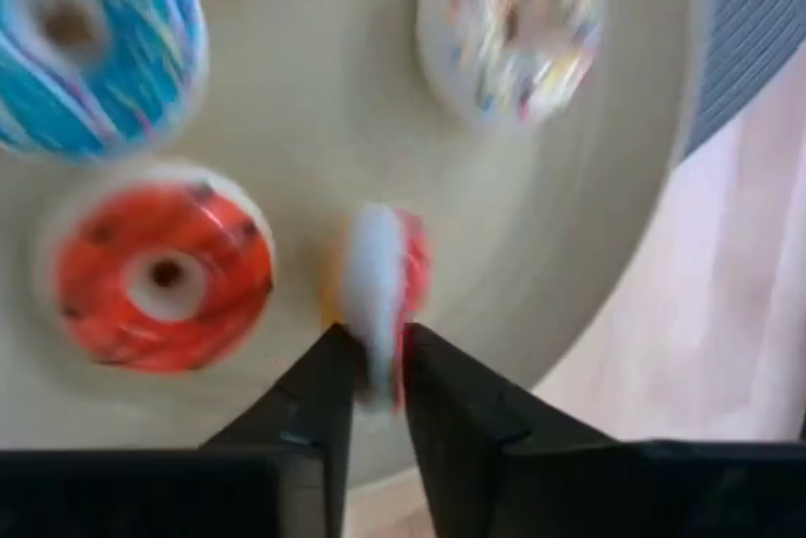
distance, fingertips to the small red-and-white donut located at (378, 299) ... 19 mm
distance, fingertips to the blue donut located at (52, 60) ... 85 mm
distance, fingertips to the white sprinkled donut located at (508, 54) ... 75 mm
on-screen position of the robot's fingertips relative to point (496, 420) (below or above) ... above
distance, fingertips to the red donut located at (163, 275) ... 51 mm
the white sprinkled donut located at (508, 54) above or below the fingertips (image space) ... above
